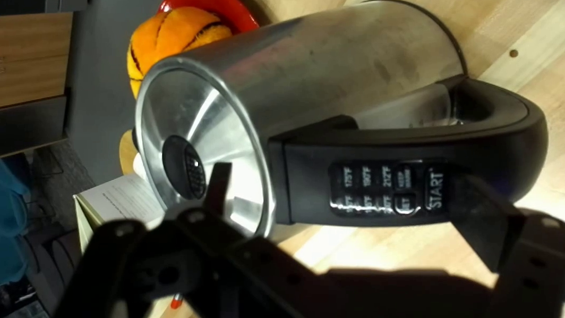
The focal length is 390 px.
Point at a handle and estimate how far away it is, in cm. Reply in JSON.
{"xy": [357, 177], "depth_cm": 16.7}
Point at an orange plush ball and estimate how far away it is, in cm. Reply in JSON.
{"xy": [180, 29], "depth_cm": 42.1}
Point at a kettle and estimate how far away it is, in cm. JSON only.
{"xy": [331, 100], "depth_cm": 20.4}
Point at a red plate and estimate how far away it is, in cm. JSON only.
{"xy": [218, 2], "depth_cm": 45.0}
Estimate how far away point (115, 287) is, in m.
0.088
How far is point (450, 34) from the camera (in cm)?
31.5
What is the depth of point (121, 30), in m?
2.807
